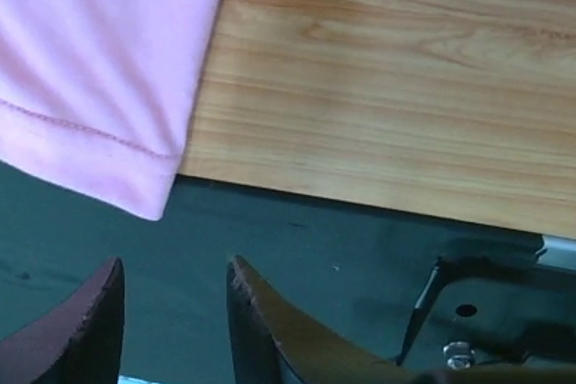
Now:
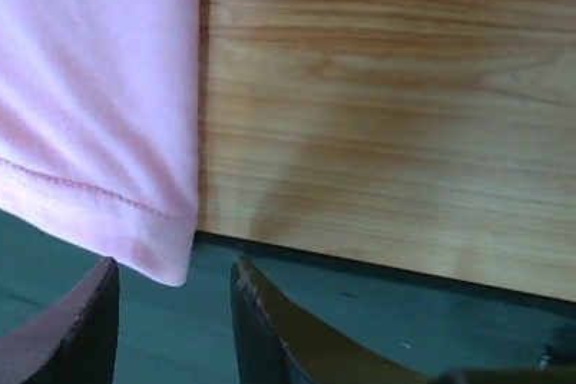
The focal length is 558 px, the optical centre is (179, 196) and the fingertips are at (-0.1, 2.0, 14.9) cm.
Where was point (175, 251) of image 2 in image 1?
[159, 187]
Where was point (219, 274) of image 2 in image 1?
[187, 212]
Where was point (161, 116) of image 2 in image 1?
[170, 64]
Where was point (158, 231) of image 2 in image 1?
[146, 169]
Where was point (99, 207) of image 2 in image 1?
[91, 147]
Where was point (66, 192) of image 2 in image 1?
[60, 133]
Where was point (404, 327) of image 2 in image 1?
[337, 251]
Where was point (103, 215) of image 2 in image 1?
[94, 155]
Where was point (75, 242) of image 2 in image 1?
[57, 182]
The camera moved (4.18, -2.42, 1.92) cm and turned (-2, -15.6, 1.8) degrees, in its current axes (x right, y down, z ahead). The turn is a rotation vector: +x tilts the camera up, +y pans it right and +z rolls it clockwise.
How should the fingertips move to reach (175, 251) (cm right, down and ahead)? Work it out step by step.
Match in image 1: (159, 187)
Lens distortion: small
With the camera's turn undone = (159, 187) rotated by (2, 15.6, -1.8) degrees = (313, 165)
Shift in x = 313 − 175 = 138 px
Pixels from centre = 313 − 179 = 134 px
Depth = (focal length × move right − pixels from centre × move ahead) ÷ shift = (558 × 4.18 − 134 × 1.92) ÷ 138 = (2332.44 − 257.28) ÷ 138 = 2075.16 ÷ 138 = 15.0 cm
Right of the camera = (x − centre x) × depth ÷ focal length = (175 − 179) × 15.0 ÷ 558 = -0.1 cm
Down from the camera = (y − centre y) × depth ÷ focal length = (251 − 196) × 15.0 ÷ 558 = 1.5 cm
From the fingertips = (right, down, depth) − fingertips = (-0.1, 1.5, 15.0) − (-0.1, 2.0, 14.9) = (0.0, -0.5, 0.1) cm
If I closed now, would that point be between the fingertips? yes
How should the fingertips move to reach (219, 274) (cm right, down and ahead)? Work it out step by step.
Match in image 1: (187, 212)
Lens distortion: small
With the camera's turn undone = (187, 212) rotated by (2, 15.6, -1.8) degrees = (344, 190)
Shift in x = 344 − 219 = 125 px
Pixels from centre = 344 − 179 = 165 px
Depth = (focal length × move right − pixels from centre × move ahead) ÷ shift = (558 × 4.18 − 165 × 1.92) ÷ 125 = (2332.44 − 316.8) ÷ 125 = 2015.64 ÷ 125 = 16.1 cm
Right of the camera = (x − centre x) × depth ÷ focal length = (219 − 179) × 16.1 ÷ 558 = 1.2 cm
Down from the camera = (y − centre y) × depth ÷ focal length = (274 − 196) × 16.1 ÷ 558 = 2.3 cm
From the fingertips = (right, down, depth) − fingertips = (1.2, 2.3, 16.1) − (-0.1, 2.0, 14.9) = (1.3, 0.3, 1.2) cm
If I closed now, would that point be between the fingertips? maybe
